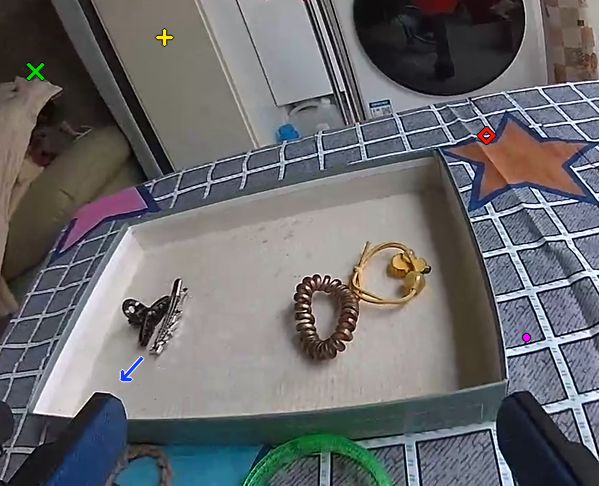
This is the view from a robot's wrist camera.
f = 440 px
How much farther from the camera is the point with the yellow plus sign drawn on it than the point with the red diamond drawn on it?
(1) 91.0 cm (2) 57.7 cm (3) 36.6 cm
(2)
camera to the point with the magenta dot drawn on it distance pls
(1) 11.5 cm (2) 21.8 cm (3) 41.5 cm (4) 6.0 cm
(2)
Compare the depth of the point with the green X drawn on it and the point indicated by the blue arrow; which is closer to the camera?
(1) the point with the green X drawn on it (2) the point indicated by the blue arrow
(2)
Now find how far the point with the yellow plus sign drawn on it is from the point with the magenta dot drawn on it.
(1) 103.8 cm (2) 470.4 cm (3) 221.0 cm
(1)
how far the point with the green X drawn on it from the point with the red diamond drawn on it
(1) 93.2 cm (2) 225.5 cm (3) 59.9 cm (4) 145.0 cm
(4)
